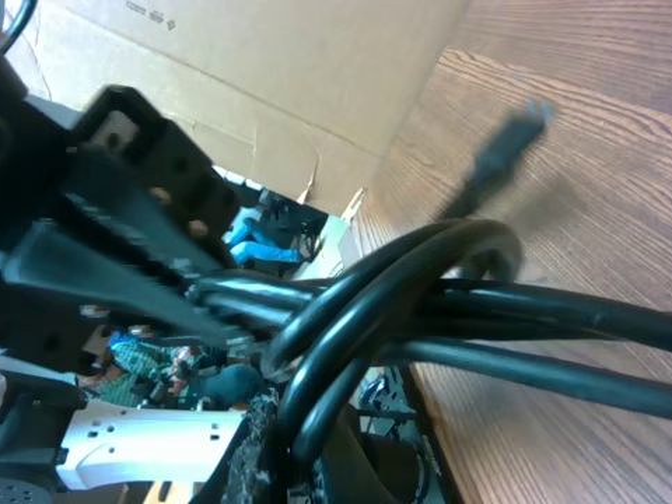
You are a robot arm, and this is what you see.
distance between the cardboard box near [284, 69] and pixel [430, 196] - 14 inches
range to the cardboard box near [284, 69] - 32 inches
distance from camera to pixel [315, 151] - 35 inches
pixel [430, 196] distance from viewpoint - 27 inches
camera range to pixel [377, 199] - 34 inches
